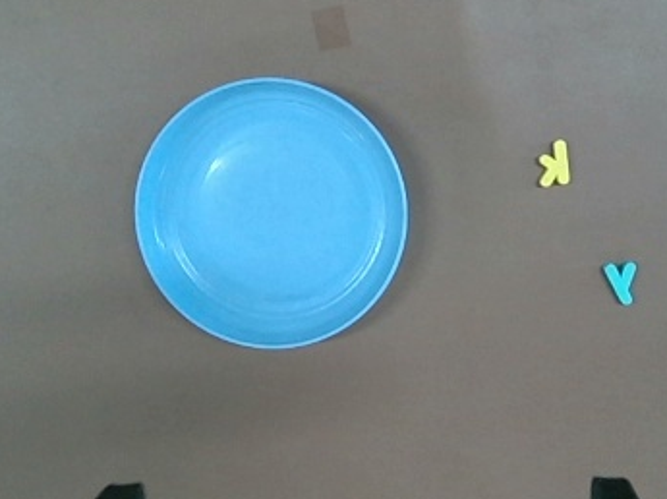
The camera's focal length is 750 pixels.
Say the depth of the spot at 638,12. Tell me briefly. 525 millimetres.
I'm trying to figure out if the spot at 184,432 or the spot at 625,14 is closer to the camera. Which? Answer in a sentence. It's the spot at 625,14.
What is the depth value of the spot at 401,285? Answer in a sentence. The camera is 574 millimetres from the spot at 401,285.
Work out how far the spot at 337,381 is from the camera's viewpoint. Tell me briefly. Depth: 592 millimetres.
